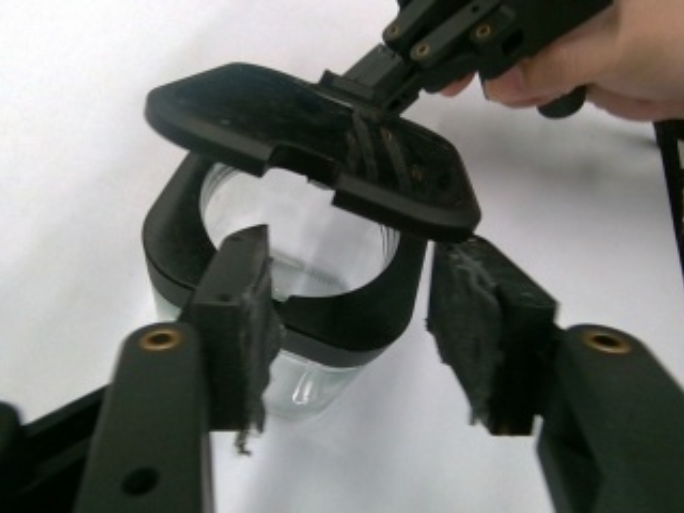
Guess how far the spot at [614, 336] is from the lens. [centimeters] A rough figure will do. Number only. 7
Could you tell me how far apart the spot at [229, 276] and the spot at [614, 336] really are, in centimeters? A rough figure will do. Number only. 6
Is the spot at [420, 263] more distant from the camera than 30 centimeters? No.
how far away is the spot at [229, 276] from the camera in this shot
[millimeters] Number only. 81
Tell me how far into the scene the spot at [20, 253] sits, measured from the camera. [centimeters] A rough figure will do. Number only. 18
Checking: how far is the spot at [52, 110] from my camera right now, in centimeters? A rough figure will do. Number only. 23
